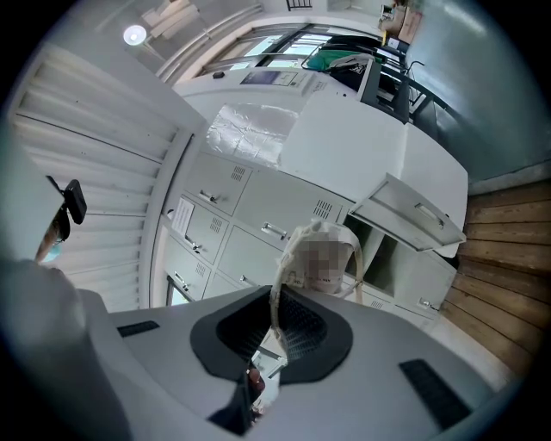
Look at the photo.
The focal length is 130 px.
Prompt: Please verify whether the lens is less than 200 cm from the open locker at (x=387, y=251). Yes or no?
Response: Yes.

